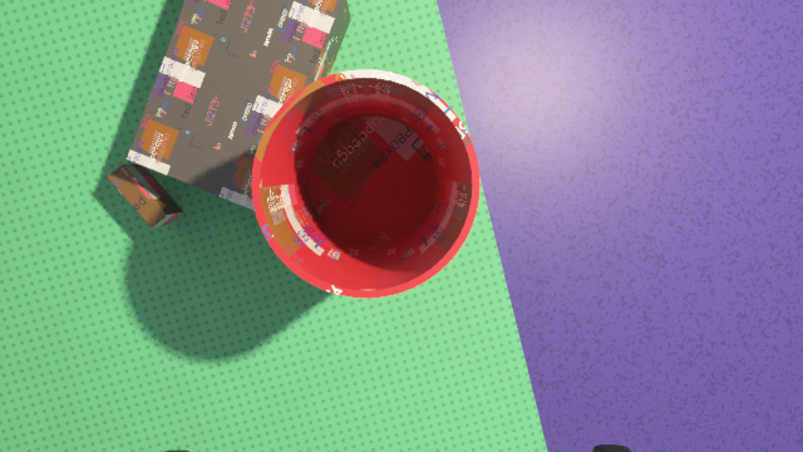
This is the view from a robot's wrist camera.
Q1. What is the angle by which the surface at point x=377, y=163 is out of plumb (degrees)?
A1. 90 degrees

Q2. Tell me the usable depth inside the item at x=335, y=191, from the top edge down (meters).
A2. 0.220 m

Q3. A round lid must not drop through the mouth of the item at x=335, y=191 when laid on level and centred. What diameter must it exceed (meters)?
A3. 0.129 m

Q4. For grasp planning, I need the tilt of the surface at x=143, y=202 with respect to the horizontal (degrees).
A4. 1 degree

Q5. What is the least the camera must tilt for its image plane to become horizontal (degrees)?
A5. 5 degrees

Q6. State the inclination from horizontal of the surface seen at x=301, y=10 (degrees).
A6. 0 degrees

